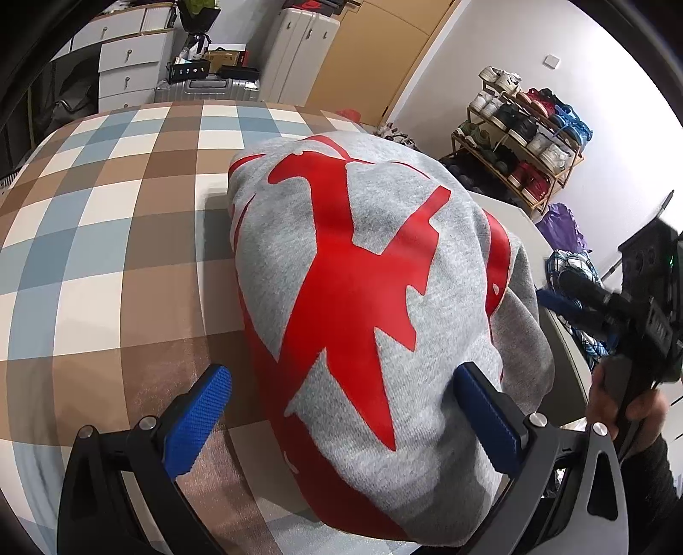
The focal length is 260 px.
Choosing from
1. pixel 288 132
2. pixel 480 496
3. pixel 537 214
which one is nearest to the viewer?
pixel 480 496

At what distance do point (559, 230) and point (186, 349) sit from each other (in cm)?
131.9

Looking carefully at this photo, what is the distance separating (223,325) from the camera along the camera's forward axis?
0.524 feet

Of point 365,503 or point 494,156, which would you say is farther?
point 494,156

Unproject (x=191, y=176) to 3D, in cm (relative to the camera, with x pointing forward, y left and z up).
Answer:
(22.5, 15.4, 11.8)

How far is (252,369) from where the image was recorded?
152 mm

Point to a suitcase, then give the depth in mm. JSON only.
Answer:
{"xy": [205, 88], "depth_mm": 642}

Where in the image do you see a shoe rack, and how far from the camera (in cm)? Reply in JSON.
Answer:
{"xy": [527, 151], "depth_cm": 87.6}

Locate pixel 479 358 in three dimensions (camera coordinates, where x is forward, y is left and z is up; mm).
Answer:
(108, -65, -32)

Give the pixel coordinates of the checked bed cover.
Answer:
[106, 222]

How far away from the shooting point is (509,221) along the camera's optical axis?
1.351ft

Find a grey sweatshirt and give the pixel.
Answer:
(371, 273)

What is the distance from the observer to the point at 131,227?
6.57 inches

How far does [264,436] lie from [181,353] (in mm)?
71

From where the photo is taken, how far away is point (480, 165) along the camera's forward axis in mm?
1181

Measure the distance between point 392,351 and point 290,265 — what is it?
0.159 ft

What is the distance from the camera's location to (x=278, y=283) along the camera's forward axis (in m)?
0.097

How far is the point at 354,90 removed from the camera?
1.430 metres

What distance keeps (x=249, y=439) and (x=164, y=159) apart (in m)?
0.297

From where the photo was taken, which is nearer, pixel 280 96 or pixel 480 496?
pixel 480 496

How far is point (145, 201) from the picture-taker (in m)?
0.187
